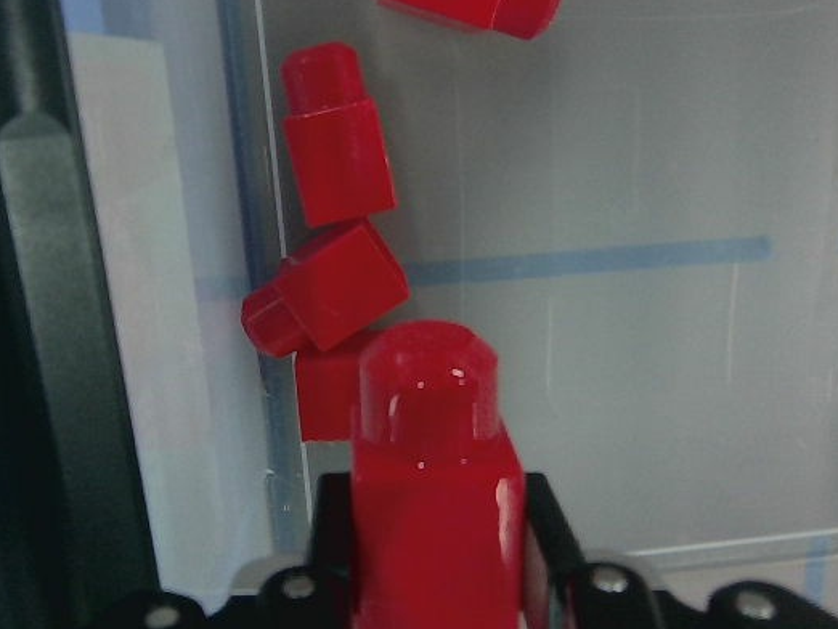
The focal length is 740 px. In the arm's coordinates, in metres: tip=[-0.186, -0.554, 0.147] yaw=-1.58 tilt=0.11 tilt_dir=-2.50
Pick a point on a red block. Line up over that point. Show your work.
Red block: at (426, 490)
Going straight down, the gripper lands at: (431, 518)
Gap right in the image ≈ -0.003 m
Gap up in the image ≈ 0.018 m
Image right, in the arm's axes = (cos(yaw), sin(yaw)) = (cos(-1.58), sin(-1.58)) = (-0.009, -1.000)
Image up, in the arm's axes = (-sin(yaw), cos(yaw)) = (1.000, -0.009)
Move = gap right · image right + gap up · image up = -0.003 · (-0.009, -1.000) + 0.018 · (1.000, -0.009) = (0.018, 0.003) m
Goal = tip + move = (-0.186, -0.554) + (0.018, 0.003) = (-0.168, -0.551) m
Distance to move = √(0.018² + 0.003²) = 0.018 m
Already lined up (within 0.02 m)? 0.018 < 0.02, so yes
